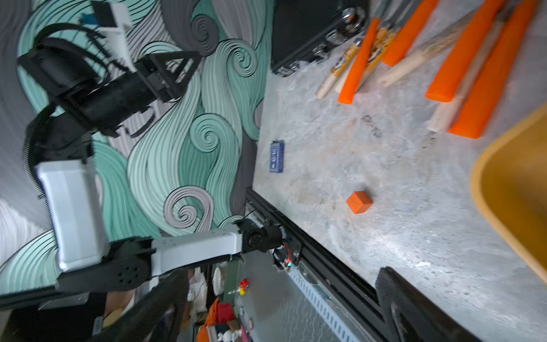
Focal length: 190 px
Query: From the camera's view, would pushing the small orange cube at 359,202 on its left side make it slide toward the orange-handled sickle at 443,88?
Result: yes
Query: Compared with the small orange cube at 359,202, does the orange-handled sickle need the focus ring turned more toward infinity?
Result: no
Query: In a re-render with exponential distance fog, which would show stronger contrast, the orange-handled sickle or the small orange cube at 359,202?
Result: the orange-handled sickle
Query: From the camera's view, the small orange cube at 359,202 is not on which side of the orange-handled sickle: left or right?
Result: right
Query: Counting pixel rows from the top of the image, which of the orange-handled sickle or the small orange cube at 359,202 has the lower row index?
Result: the orange-handled sickle
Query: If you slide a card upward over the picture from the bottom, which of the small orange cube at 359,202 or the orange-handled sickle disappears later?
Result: the orange-handled sickle
